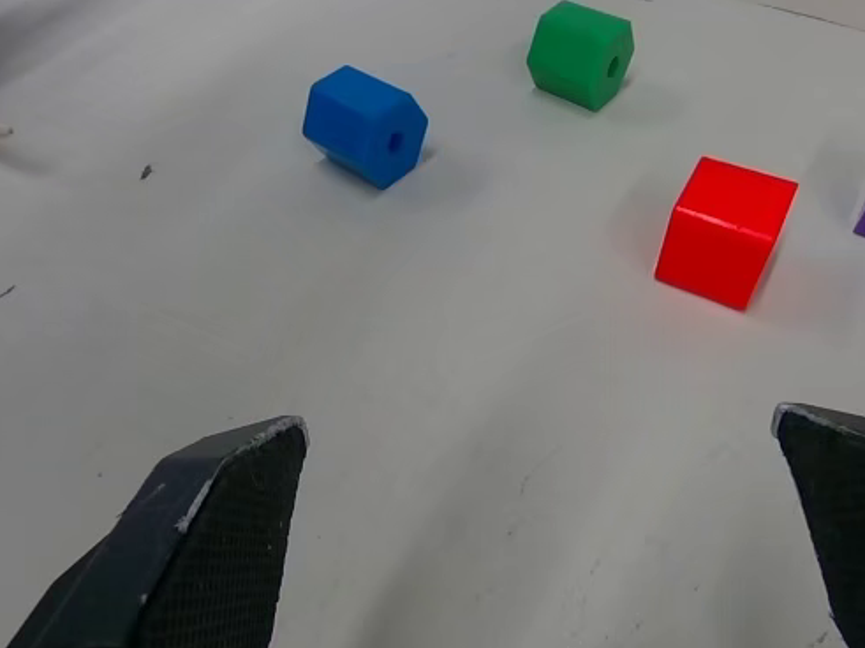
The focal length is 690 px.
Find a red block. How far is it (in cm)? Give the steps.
Pixel: (726, 229)
Opposite edges: (699, 296), (746, 169)
Span in pixels = √((746 - 699)² + (296 - 169)²) = 135 px
Real span ≈ 3.8 cm
Depth = focal length × real span / span in pixels = 690 × 3.8 / 135 = 19.4 cm
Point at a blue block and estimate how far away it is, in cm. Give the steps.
Pixel: (365, 125)
Opposite edges: (311, 89), (420, 158)
Span in pixels = √((420 - 311)² + (158 - 89)²) = 129 px
Real span ≈ 4.1 cm
Depth = focal length × real span / span in pixels = 690 × 4.1 / 129 = 21.9 cm
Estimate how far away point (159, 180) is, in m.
0.24
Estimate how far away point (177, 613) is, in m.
0.06
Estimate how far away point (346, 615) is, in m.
0.15
